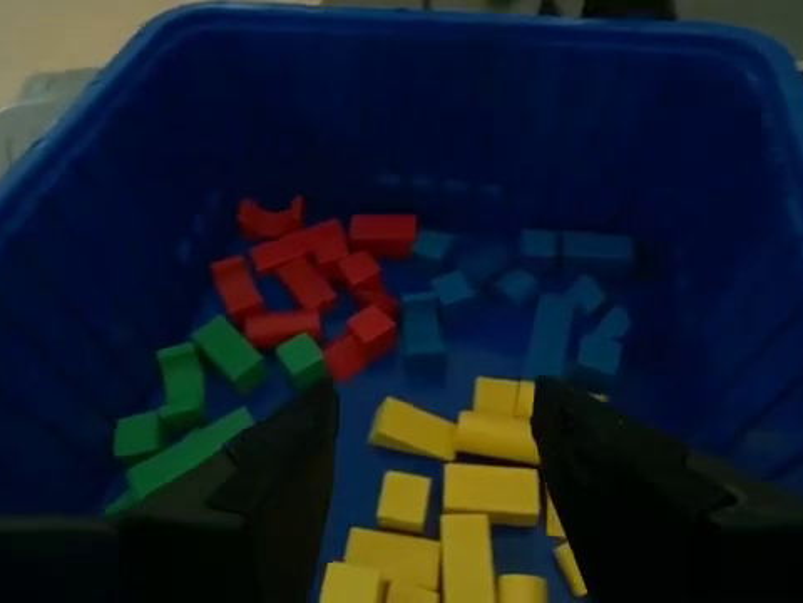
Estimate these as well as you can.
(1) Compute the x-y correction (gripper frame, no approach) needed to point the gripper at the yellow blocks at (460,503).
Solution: 3.4 cm right, then 18.1 cm down
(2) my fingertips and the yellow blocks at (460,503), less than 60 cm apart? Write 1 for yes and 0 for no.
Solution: 1
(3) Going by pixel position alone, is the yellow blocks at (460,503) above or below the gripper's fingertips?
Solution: below
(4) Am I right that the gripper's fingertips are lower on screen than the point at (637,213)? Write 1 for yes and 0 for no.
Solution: 1
